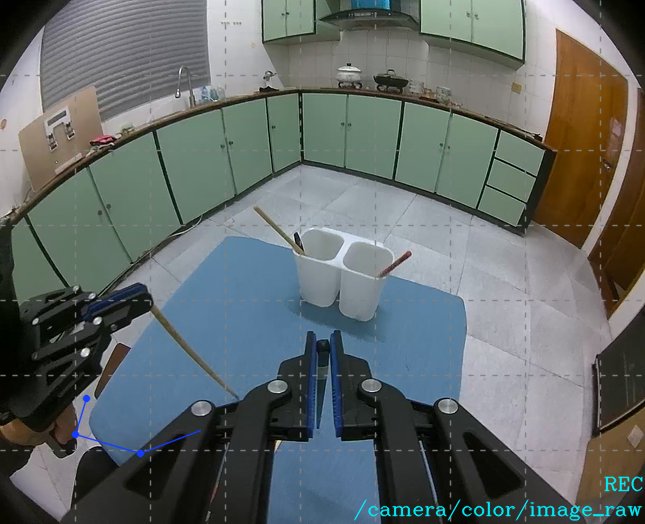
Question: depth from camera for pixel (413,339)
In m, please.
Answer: ~0.402 metres

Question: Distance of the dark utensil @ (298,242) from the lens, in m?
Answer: ~0.375 metres

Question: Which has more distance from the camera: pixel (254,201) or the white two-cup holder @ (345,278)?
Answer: Pixel (254,201)

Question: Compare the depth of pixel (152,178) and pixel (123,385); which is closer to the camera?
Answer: Pixel (123,385)

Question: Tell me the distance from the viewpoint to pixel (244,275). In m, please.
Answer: ~0.509 metres

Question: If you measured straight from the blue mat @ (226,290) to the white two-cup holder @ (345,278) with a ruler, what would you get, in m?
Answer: ~0.257 metres

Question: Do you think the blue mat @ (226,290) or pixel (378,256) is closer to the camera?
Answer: Pixel (378,256)

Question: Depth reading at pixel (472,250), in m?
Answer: ~1.374 metres

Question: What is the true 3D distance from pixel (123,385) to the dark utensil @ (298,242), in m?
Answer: ~0.424 metres

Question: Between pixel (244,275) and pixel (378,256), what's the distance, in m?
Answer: ~0.284 metres

